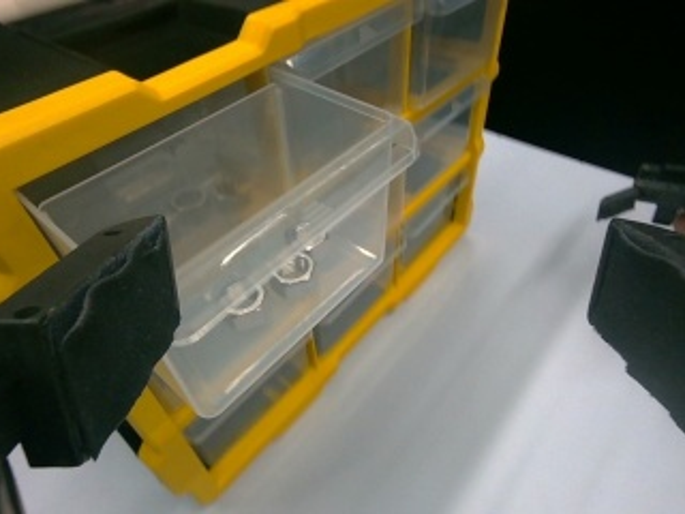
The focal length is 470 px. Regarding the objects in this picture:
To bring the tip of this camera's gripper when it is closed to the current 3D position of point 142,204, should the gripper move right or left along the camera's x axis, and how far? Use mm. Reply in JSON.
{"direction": "left", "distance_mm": 93}

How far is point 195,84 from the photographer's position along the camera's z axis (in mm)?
186

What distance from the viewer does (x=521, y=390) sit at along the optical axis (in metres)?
0.415

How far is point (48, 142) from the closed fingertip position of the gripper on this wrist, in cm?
12.2

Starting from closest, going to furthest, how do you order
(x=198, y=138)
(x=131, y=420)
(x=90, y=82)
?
(x=90, y=82), (x=198, y=138), (x=131, y=420)

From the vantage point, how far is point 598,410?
1.308 feet

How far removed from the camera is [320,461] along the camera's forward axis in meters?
0.379

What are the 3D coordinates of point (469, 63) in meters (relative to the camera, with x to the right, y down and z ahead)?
(0.105, -0.160, 0.380)

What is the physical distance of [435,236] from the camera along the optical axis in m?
0.515

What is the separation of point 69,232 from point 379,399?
12.21 inches

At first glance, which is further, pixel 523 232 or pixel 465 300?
pixel 523 232

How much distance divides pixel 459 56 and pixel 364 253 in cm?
22.0

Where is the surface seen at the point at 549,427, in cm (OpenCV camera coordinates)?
(17.6, 14.5, 39.1)

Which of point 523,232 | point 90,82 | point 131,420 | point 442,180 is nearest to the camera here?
point 90,82

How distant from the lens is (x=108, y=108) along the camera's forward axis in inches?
6.39

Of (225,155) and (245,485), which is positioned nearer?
(225,155)

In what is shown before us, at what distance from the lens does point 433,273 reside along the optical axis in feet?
1.701

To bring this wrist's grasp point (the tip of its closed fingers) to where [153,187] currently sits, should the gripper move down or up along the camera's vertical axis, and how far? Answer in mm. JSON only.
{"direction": "up", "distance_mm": 30}

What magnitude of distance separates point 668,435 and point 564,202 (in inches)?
12.06

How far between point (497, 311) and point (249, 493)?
290 mm

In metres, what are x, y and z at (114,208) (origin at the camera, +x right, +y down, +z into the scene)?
(-0.088, -0.019, 0.181)

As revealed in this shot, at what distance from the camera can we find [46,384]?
64mm

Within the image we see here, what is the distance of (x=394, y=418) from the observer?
1.318ft

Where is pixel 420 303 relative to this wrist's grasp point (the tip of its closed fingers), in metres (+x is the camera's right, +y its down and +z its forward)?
(0.071, 0.047, 0.379)

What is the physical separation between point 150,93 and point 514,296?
41.9 cm

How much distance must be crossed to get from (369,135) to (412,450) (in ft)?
0.951

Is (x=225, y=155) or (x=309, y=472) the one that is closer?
(x=225, y=155)
